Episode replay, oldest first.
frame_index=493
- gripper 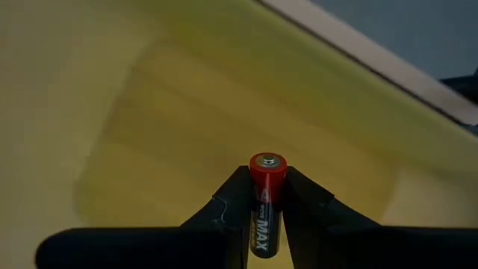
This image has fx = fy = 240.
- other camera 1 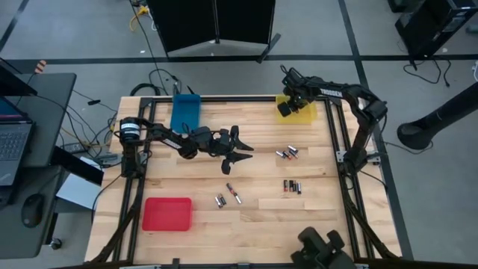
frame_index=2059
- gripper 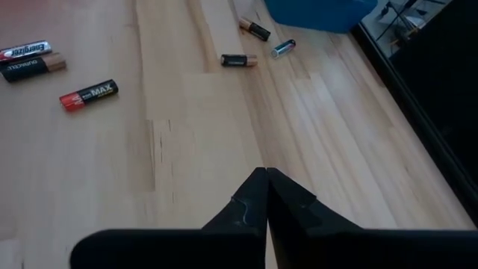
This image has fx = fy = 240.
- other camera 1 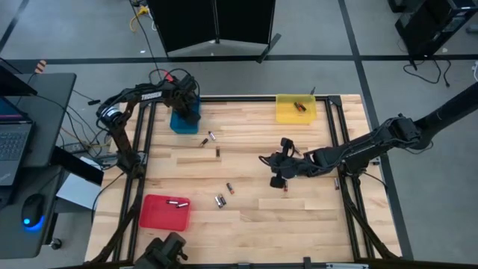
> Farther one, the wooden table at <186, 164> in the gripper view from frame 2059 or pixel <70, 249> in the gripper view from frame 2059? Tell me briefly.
the wooden table at <186, 164> in the gripper view from frame 2059
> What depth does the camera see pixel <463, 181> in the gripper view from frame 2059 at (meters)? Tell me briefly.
0.327 metres from the camera.
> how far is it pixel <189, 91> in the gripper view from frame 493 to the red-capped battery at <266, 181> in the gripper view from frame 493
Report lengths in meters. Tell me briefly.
Approximately 0.071 metres.
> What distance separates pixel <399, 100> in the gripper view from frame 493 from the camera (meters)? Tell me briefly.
Approximately 0.143 metres.
